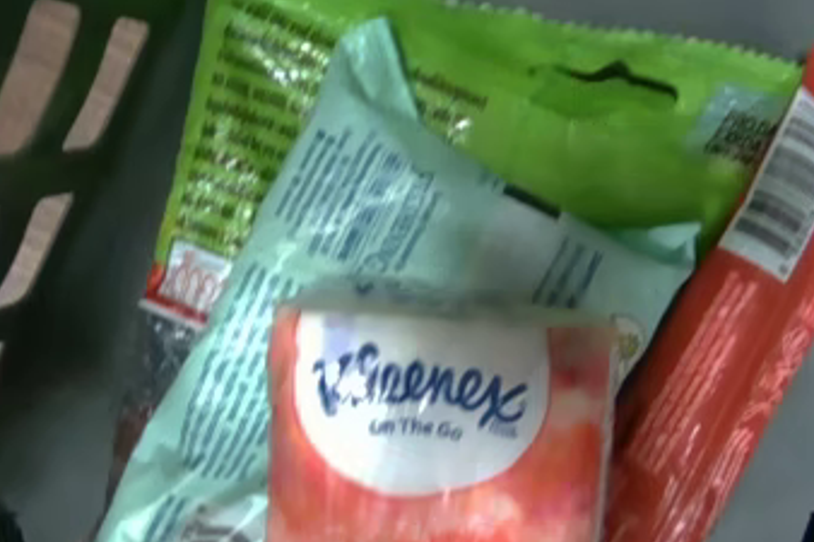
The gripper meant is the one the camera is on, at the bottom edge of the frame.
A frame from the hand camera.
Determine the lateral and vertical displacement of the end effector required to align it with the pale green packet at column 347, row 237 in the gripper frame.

Left by 0.012 m, up by 0.015 m.

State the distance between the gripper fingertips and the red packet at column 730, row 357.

0.075 m.

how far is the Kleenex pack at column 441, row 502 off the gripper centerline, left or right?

Right by 0.004 m.

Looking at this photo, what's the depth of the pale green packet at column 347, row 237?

0.139 m.

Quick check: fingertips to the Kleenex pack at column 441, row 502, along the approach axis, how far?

0.010 m.

